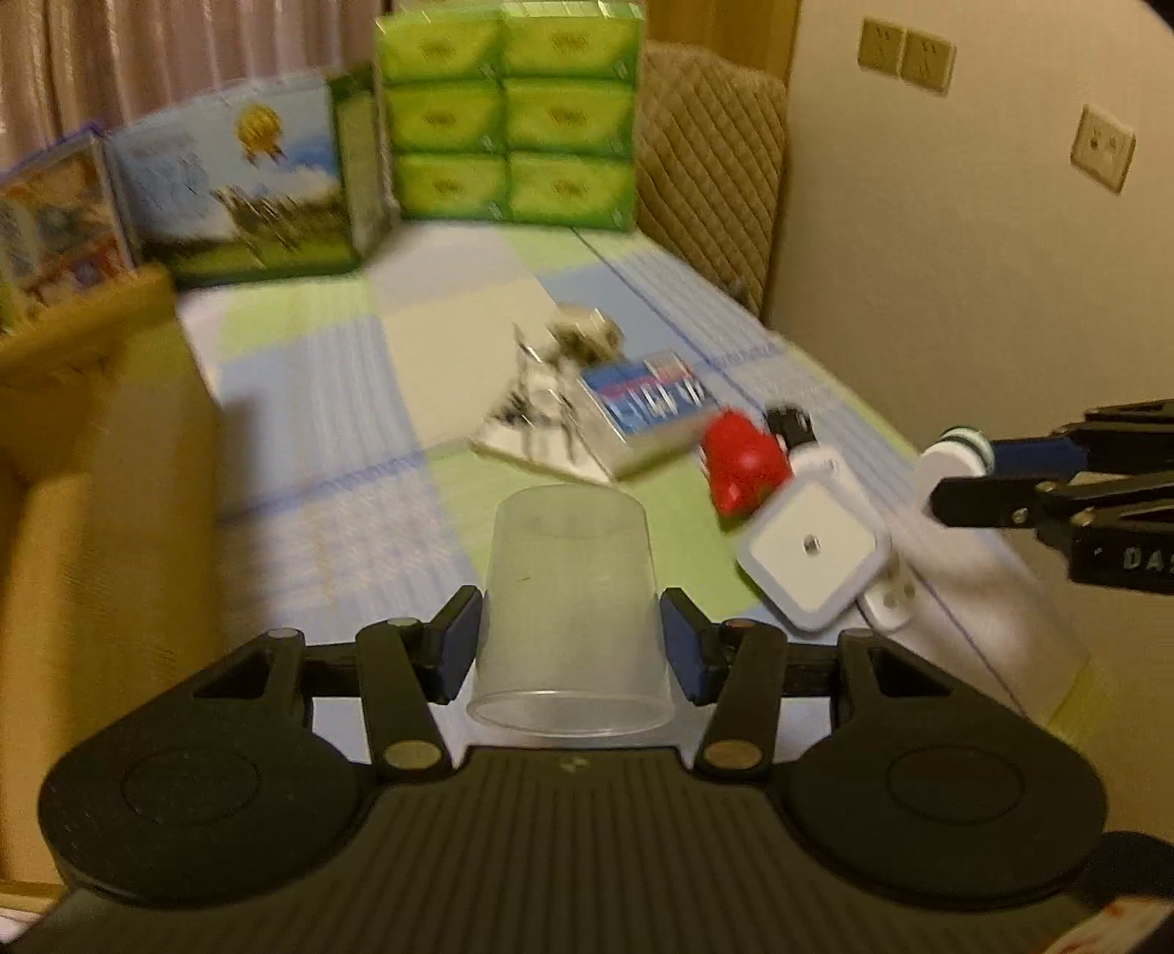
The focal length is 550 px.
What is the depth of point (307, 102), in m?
0.340
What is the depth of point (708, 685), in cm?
10.3
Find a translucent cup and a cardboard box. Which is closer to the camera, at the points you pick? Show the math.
Translucent cup: at (572, 643), depth: about 12.4 cm
Cardboard box: at (250, 180), depth: about 38.4 cm
Comparison: 12.4 < 38.4
Closer: translucent cup
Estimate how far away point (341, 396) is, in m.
0.359
